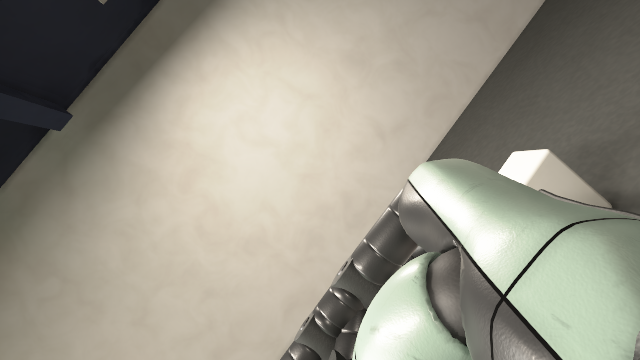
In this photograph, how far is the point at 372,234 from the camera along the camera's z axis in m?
0.14

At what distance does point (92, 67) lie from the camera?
3690 mm

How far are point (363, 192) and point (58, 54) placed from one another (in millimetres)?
3006

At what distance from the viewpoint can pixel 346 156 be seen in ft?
14.02

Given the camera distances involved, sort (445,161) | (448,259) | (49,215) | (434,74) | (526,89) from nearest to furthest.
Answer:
1. (448,259)
2. (445,161)
3. (526,89)
4. (49,215)
5. (434,74)

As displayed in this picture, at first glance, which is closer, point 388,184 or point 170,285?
point 170,285

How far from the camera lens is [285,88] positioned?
4.15 meters

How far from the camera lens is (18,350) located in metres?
3.78

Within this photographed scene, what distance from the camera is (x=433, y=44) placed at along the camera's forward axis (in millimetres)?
4413

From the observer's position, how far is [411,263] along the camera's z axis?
0.09 meters

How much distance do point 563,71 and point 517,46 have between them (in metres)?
1.41

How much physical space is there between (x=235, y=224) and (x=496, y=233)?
13.583 feet

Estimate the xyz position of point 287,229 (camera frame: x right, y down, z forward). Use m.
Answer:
(-0.342, 0.520, 4.182)

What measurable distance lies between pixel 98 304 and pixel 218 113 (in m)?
2.21

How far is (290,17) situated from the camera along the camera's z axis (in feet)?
13.60

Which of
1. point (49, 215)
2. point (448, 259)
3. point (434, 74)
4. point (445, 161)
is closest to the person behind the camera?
point (448, 259)

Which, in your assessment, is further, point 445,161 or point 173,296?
point 173,296

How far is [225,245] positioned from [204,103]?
1459mm

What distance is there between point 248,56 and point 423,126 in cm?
202.5

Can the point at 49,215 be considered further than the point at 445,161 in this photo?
Yes

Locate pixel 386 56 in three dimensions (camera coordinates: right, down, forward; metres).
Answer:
(0.723, -1.343, 4.326)

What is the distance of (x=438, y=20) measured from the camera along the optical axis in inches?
173.93

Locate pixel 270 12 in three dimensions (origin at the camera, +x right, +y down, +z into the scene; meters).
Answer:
(-0.511, -1.730, 4.111)
